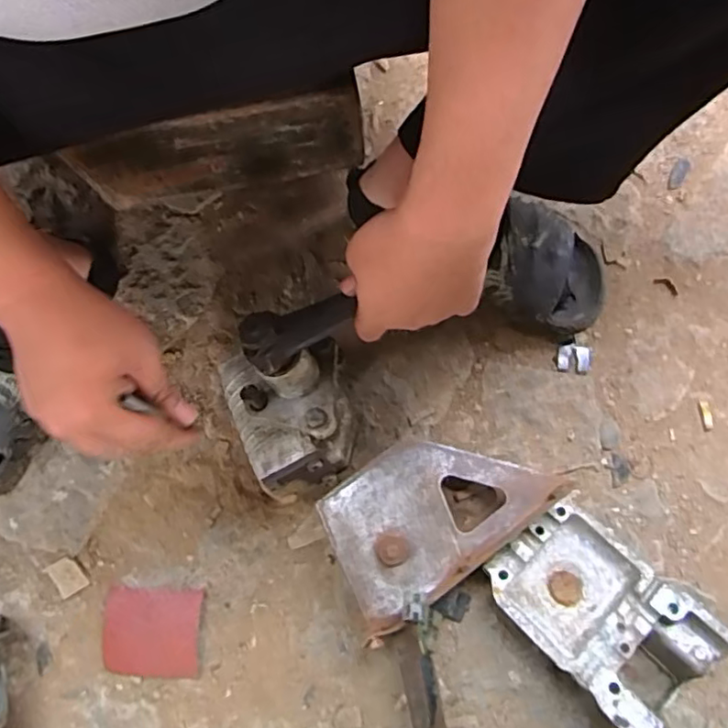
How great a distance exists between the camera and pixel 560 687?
1.885ft

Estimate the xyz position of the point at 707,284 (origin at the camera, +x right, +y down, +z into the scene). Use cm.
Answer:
(38.8, -9.0, 66.9)

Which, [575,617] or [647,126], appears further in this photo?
[575,617]

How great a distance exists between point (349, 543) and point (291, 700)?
7.39 inches

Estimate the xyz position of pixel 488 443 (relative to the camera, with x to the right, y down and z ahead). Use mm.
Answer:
(134, 85, 636)

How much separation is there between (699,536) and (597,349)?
0.721 feet

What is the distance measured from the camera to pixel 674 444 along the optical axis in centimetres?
63.9

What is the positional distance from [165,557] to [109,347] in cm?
33.0

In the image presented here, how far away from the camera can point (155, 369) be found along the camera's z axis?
0.391m

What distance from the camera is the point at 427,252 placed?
346mm

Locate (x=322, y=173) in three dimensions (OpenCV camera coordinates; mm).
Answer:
(-46, -210, 654)

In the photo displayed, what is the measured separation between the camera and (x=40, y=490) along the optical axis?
613mm

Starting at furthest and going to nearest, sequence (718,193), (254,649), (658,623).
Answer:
(718,193) > (254,649) > (658,623)

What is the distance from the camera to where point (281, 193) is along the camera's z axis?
2.222 feet

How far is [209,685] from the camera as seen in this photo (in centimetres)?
60.0

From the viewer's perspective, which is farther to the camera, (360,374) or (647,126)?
(360,374)

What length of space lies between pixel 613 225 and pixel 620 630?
42.9cm

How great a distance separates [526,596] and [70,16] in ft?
1.897

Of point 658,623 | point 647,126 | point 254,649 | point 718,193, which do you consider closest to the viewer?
point 647,126

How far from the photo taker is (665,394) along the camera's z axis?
0.643 m

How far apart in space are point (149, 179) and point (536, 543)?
536mm

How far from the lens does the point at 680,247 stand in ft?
2.208

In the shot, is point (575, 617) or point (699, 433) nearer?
point (575, 617)
